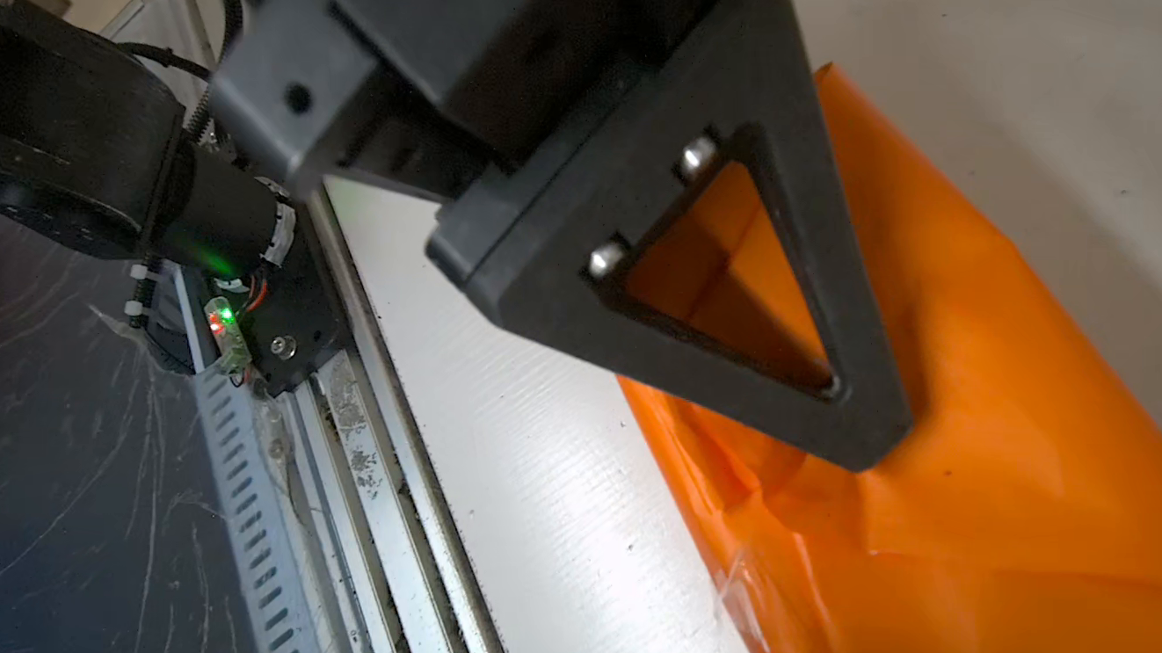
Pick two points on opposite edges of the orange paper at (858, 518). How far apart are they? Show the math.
Real span: about 8.3 cm
Endpoints: (737, 617), (1084, 337)
Span in the image = sqrt((1084 - 737)^2 + (617 - 337)^2) = 446 px
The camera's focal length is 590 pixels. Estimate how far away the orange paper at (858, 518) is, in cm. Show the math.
Depth = focal length * real span / span in the image = 590 * 8.3 / 446 = 11.0 cm
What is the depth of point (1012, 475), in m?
0.11
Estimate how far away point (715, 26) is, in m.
0.08
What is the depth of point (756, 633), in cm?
12.0
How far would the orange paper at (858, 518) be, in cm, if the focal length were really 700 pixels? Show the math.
Depth = focal length * real span / span in the image = 700 * 8.3 / 446 = 13.0 cm
